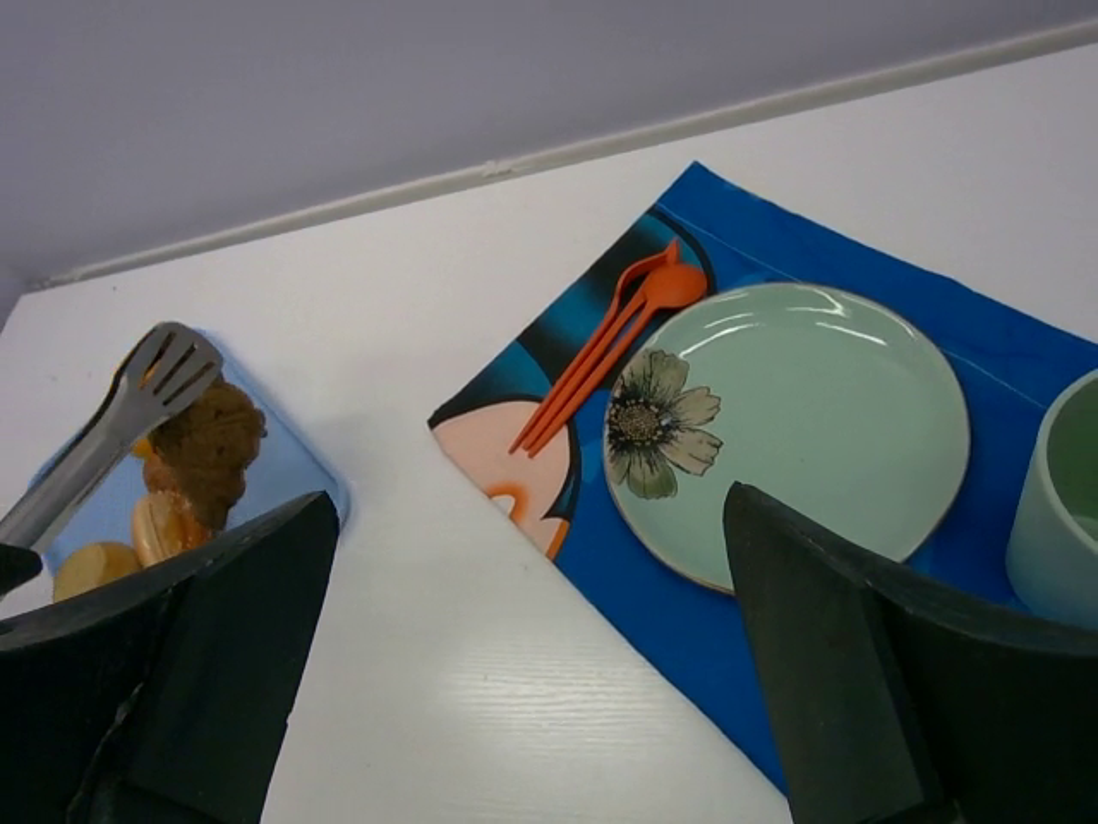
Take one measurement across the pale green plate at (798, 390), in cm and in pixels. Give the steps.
Actual size: about 19.6 cm
Opposite edges: (606, 463), (963, 399)
Apparent size = sqrt((963 - 606)^2 + (463 - 399)^2) = 363 px
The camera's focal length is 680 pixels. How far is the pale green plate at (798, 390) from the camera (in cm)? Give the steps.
Depth = focal length * actual size / apparent size = 680 * 19.6 / 363 = 36.7 cm
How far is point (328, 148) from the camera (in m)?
0.620
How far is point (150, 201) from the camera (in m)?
0.691
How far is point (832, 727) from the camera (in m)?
0.089
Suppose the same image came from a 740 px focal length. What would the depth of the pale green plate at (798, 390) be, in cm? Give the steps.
Depth = focal length * actual size / apparent size = 740 * 19.6 / 363 = 40.0 cm
